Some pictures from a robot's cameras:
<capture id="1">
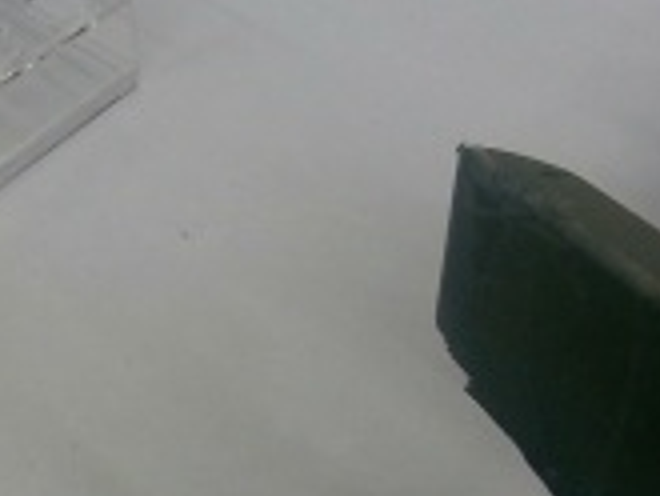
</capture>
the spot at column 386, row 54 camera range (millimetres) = 272
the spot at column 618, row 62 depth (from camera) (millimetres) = 279
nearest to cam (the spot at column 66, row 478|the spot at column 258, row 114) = spot at column 66, row 478
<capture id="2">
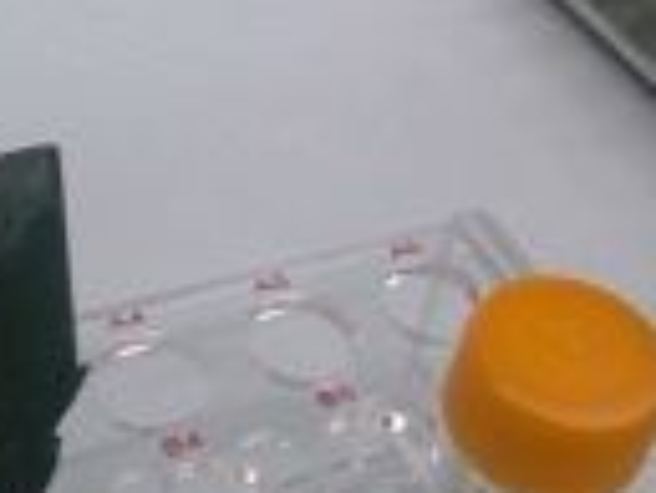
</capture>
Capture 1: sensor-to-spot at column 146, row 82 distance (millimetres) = 256
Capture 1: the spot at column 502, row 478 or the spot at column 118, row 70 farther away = spot at column 118, row 70
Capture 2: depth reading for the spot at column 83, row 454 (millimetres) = 153
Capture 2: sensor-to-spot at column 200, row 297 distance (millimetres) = 175
